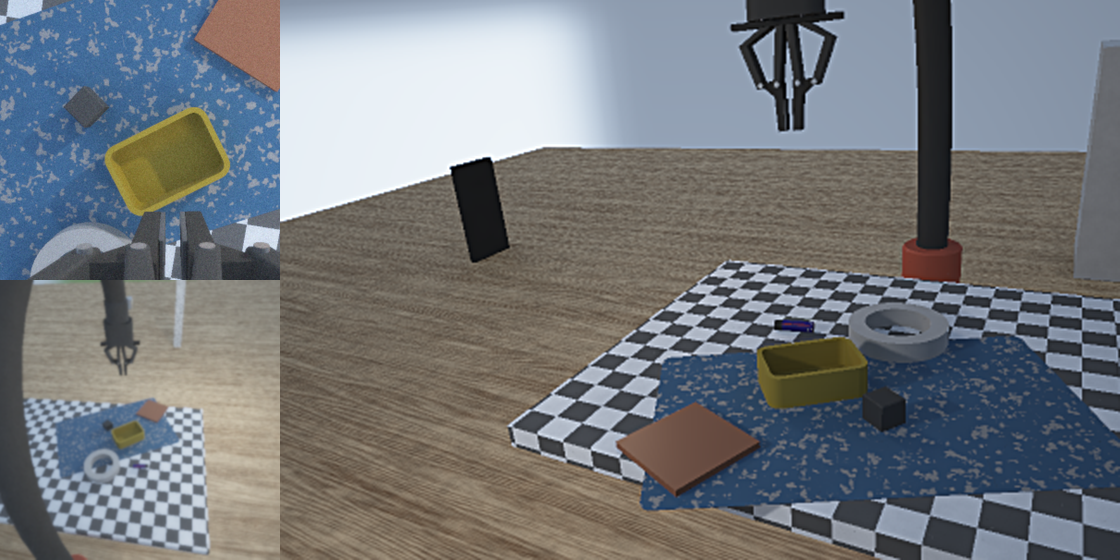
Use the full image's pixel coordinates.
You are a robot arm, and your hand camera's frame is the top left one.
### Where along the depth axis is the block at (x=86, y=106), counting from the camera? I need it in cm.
About 40.9 centimeters

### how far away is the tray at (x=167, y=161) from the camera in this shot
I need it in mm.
About 431 millimeters

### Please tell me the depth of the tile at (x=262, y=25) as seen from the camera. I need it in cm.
About 40.7 centimeters

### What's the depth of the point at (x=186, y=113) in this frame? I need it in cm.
About 39.3 centimeters

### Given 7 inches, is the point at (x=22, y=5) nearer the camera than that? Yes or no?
No

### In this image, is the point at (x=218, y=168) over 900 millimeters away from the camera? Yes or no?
No

